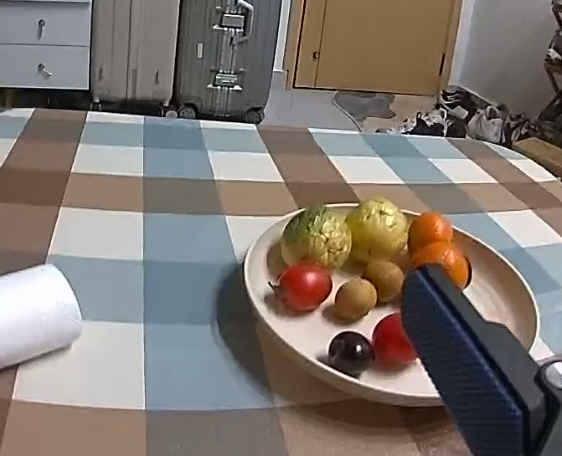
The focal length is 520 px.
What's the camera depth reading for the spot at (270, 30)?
approximately 1.68 meters
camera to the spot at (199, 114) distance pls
approximately 1.76 meters
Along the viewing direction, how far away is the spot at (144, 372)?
approximately 0.25 meters
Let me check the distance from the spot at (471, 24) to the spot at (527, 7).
approximately 0.43 meters
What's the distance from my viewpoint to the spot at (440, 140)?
approximately 0.65 meters
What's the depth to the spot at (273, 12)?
approximately 1.65 meters
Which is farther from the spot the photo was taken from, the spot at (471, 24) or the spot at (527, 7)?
the spot at (471, 24)
